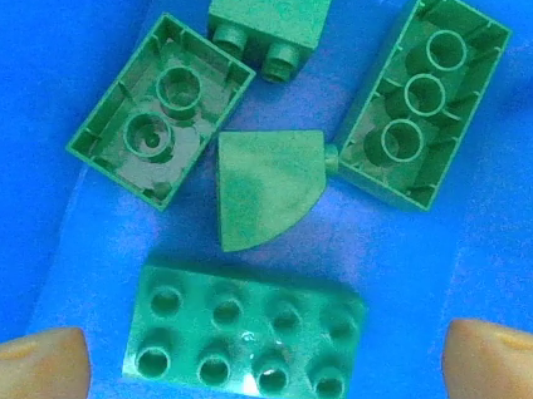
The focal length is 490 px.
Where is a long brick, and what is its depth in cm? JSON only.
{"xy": [248, 343], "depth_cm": 13.8}
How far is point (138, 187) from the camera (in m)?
0.140
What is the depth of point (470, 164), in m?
0.167
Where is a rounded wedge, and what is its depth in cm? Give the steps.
Position in the image: (265, 187)
Opposite edges: (271, 131), (271, 239)
Size in the image = 239 - 131 = 108 px
Real size: about 2.8 cm
Depth = focal length * real size / size in the image = 490 * 2.8 / 108 = 12.7 cm
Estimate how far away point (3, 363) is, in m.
0.075
